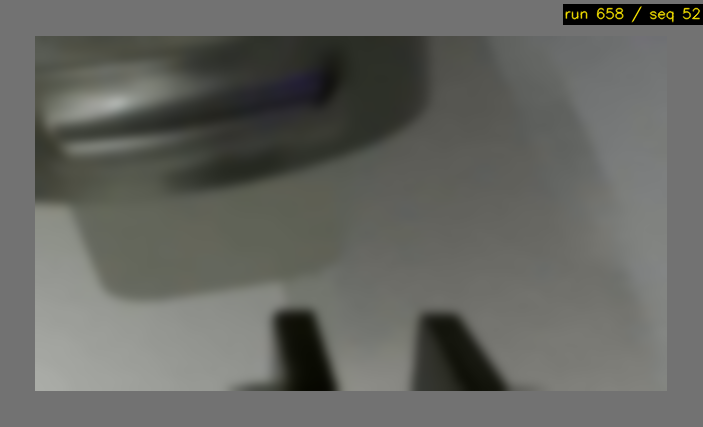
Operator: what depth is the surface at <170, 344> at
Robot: 62.8 cm.
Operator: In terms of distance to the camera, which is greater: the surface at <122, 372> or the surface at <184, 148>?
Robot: The surface at <122, 372>.
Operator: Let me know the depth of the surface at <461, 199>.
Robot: 67.1 cm.
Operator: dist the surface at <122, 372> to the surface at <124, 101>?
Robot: 49.6 cm.
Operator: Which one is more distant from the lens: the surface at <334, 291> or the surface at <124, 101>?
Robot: The surface at <334, 291>.
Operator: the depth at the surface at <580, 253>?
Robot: 63.2 cm.
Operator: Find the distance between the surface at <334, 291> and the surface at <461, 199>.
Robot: 11.5 cm.
